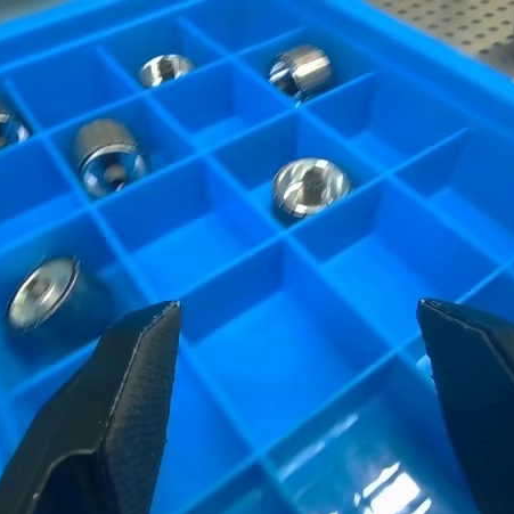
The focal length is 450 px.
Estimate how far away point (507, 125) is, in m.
0.175
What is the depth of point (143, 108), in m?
0.218
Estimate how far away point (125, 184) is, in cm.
20.8
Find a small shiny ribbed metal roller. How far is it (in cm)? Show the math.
Position in the image: (111, 160)
Edge pixels: (79, 169), (135, 141)
Size in pixels = sqrt((135 - 79)^2 + (169 - 141)^2) = 63 px
True size ≈ 2.8 cm
Depth = focal length * true size / size in pixels = 450 * 2.8 / 63 = 20.0 cm
